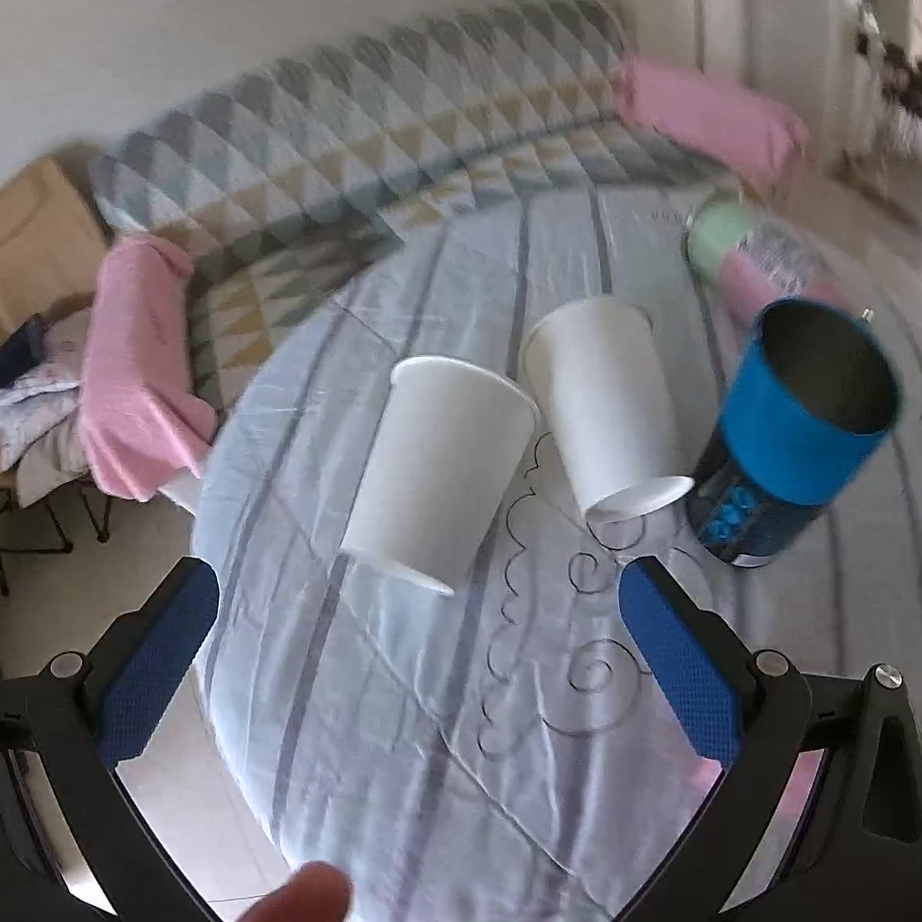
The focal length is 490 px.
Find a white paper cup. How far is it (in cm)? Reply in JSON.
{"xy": [454, 431], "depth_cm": 19.5}
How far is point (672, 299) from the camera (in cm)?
28.4
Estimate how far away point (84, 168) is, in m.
0.945
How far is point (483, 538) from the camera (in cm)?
22.3
